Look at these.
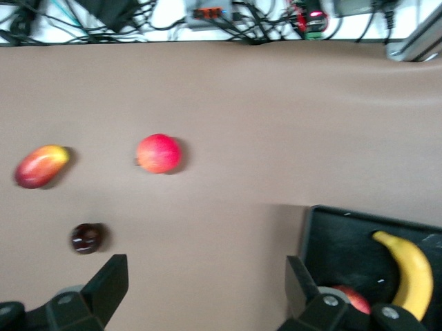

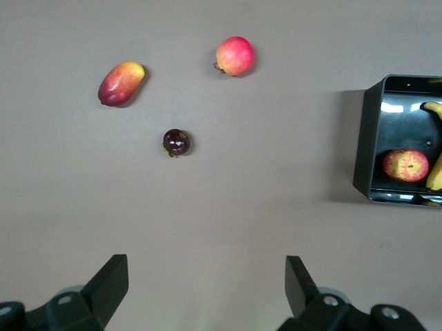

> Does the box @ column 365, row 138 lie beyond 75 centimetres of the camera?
No.
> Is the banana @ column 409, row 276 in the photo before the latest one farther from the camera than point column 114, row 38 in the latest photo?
No.
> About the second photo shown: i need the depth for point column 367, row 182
Roughly 52.0 centimetres.
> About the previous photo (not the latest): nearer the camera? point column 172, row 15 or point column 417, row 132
Point column 417, row 132.
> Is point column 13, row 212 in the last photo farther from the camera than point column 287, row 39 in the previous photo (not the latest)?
Yes.
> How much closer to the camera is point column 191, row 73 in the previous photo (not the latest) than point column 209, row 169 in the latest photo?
8.9 centimetres.
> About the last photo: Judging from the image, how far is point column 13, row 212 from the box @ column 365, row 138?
Roughly 88.2 centimetres.
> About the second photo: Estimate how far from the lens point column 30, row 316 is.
Roughly 10.1 centimetres.
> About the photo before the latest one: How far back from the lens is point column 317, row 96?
Roughly 51.2 centimetres.
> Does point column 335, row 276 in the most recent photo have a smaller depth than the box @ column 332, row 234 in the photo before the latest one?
No.
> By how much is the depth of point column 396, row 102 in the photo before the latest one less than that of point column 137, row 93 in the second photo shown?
14.2 centimetres.
